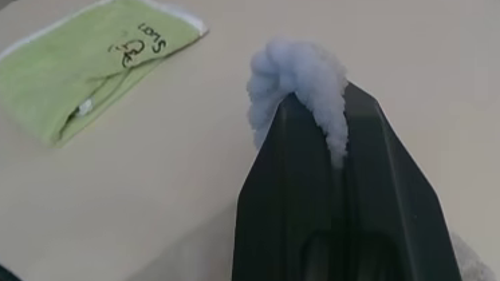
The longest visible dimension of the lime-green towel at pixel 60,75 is 16.6 centimetres.
